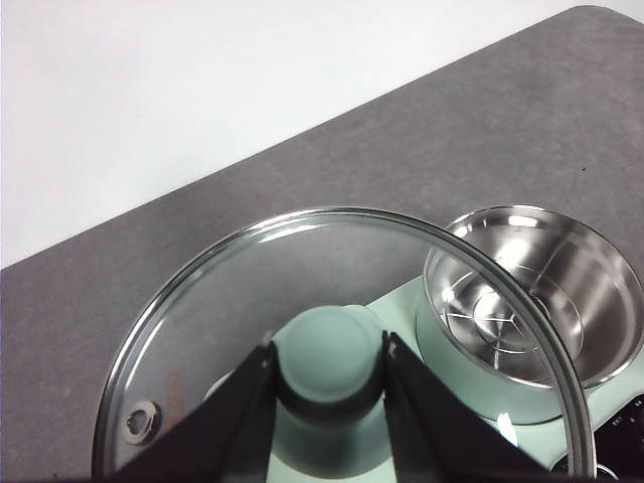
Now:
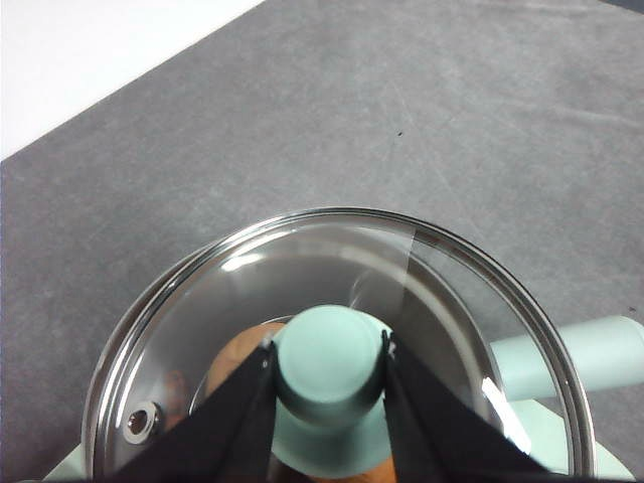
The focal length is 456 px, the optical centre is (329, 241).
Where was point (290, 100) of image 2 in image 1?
[498, 127]
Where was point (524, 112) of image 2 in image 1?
out of view
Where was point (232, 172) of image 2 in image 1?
[451, 172]
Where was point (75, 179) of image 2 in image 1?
[345, 155]
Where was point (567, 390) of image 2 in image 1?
moved
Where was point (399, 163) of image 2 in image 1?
[579, 191]
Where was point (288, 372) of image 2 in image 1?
moved
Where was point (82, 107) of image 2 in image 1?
[349, 107]
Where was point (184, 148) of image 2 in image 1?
[418, 148]
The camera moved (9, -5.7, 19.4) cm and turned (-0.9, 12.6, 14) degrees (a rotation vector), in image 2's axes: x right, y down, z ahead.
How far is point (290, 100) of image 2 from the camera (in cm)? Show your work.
Same point in image 1: (498, 127)
Lens distortion: small
Without the rotation = (498, 127) rotated by (0.9, -12.6, -14) degrees = (361, 101)
Disparity in x = 361 - 290 = 71 px
Pixels from centre = 361 - 329 = 32 px
Depth = (focal length × move right - pixels from centre × move ahead) / disparity = (456 × 9 - 32 × 19.4) / 71 = (4104 - 620.8) / 71 = 3483.2 / 71 = 49.1 cm
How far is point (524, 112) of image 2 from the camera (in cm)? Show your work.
Same point in image 1: out of view, so can't triangulate
Depth ≈ 47.8 cm
